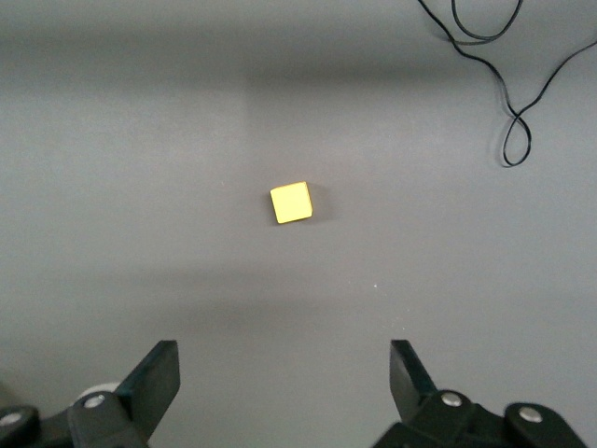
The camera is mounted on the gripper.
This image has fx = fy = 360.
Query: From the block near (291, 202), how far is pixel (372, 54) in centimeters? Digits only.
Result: 25.1
